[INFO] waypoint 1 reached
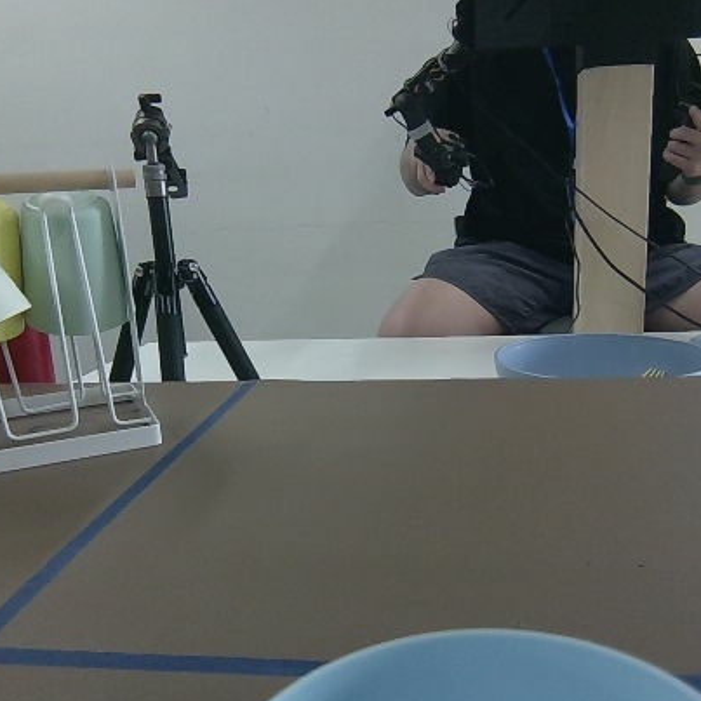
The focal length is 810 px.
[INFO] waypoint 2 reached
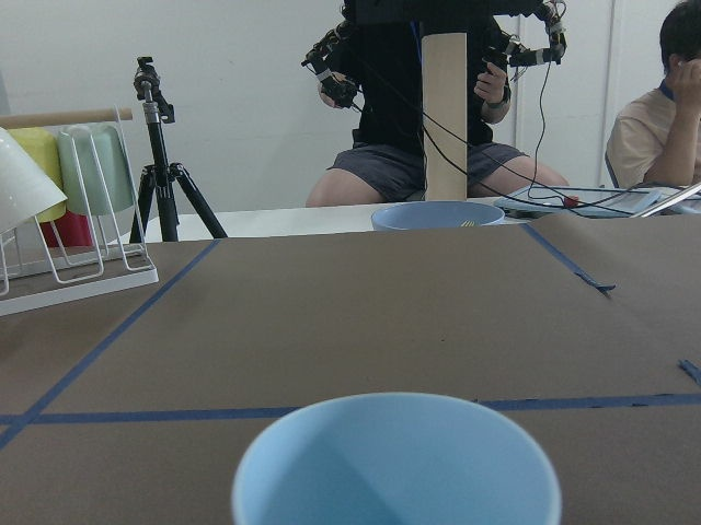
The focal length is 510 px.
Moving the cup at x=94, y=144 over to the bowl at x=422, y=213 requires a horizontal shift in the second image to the right.
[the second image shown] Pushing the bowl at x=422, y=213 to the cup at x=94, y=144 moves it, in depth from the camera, closer
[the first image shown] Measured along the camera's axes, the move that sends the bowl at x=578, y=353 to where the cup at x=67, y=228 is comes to 40.3 centimetres to the left, 6.1 centimetres up and 29.1 centimetres back.
